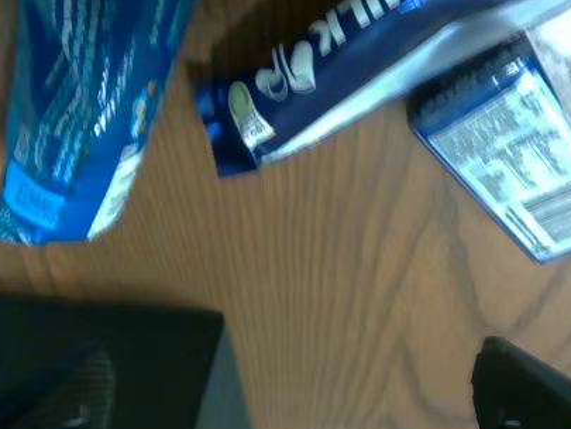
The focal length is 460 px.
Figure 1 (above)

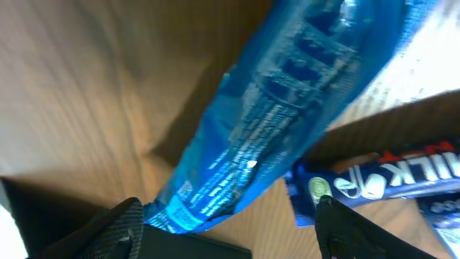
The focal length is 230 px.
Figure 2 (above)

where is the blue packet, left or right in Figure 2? right
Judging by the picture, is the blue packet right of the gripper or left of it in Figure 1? left
